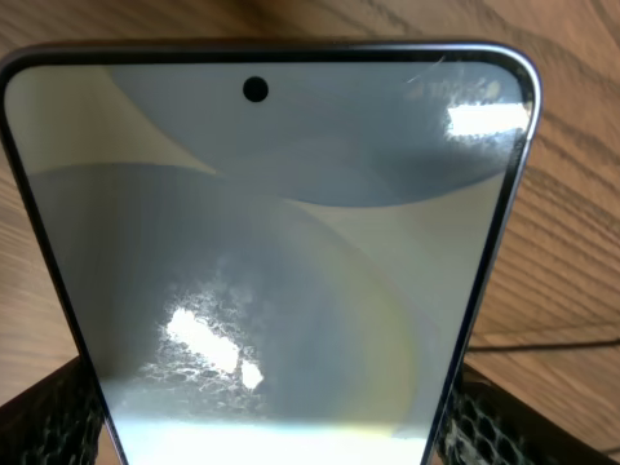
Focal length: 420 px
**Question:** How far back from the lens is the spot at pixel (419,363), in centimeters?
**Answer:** Its depth is about 8.2 centimeters.

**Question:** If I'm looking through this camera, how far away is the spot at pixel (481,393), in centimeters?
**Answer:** Roughly 8.0 centimeters.

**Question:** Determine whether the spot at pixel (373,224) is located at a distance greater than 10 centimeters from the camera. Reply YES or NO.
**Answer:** NO.

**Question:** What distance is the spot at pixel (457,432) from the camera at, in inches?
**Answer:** Roughly 3.4 inches from the viewpoint.

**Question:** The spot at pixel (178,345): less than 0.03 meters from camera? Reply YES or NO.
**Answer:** NO.

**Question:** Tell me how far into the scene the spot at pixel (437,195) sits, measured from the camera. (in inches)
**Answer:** About 2.5 inches.

